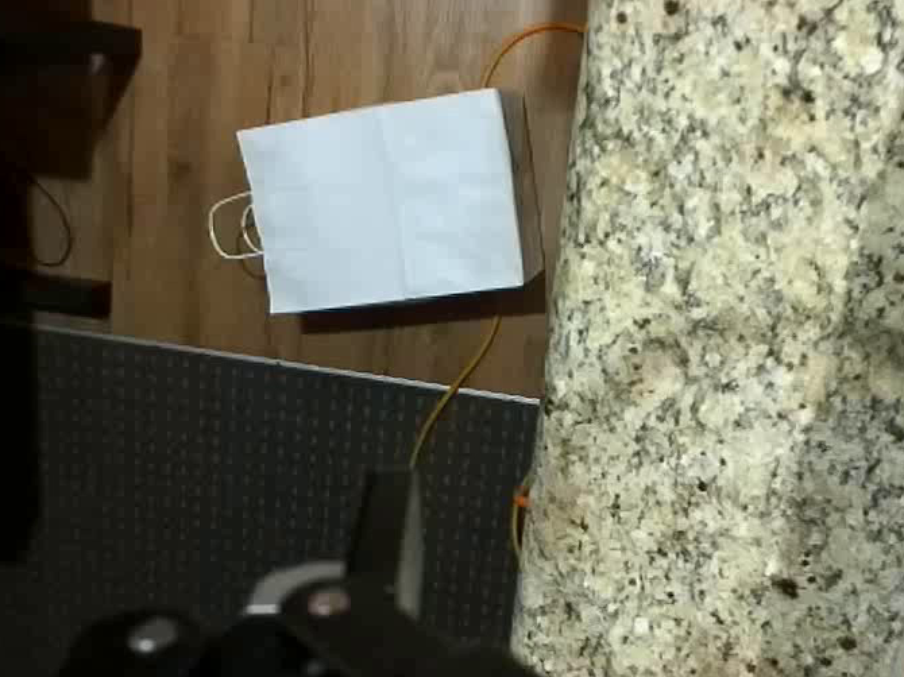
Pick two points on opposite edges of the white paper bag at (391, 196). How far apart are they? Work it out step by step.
Physical size ≈ 22.8 cm
Edge pixels: (378, 107), (406, 299)
Size in pixels = √((406 - 378)² + (299 - 107)²) = 194 px
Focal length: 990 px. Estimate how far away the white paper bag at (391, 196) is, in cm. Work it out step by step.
Depth = focal length · physical size / size in pixels = 990 · 22.8 / 194 = 116.4 cm
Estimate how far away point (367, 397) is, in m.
1.364
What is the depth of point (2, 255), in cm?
140.4
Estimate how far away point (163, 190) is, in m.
1.338
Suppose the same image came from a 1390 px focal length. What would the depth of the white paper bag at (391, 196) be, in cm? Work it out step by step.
Depth = focal length · physical size / size in pixels = 1390 · 22.8 / 194 = 163.4 cm
